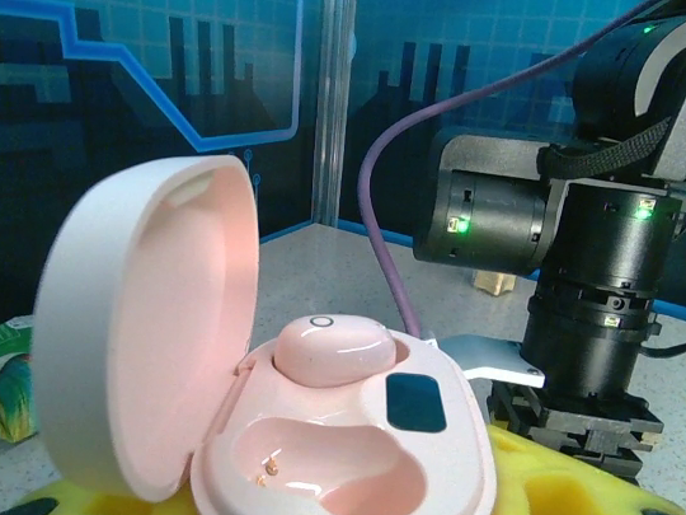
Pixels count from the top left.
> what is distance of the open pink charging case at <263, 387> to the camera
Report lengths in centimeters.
7.7 cm
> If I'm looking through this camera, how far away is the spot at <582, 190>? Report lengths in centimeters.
24.1 cm
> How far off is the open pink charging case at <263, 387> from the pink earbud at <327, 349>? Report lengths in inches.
0.5 in
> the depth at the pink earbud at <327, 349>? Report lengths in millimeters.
80 mm
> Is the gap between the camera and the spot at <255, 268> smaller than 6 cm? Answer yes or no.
no
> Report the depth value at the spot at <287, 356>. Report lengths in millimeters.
81 mm
